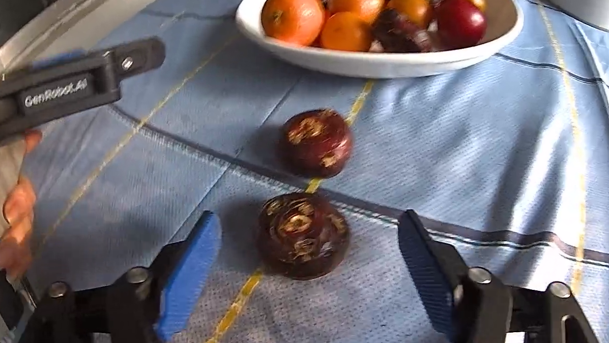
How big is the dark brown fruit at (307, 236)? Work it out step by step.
Actual size ~ 3.8 cm
Opposite edges: (258, 230), (348, 242)
Size in the image = sqrt((348 - 258)**2 + (242 - 230)**2) = 91 px
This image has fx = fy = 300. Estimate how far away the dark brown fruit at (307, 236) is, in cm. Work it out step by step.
Depth = focal length * actual size / size in the image = 300 * 3.8 / 91 = 12.5 cm
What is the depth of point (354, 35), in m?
0.19
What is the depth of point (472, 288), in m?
0.07
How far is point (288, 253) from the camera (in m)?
0.12
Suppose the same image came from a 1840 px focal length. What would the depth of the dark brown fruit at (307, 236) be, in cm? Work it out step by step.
Depth = focal length * actual size / size in the image = 1840 * 3.8 / 91 = 76.8 cm
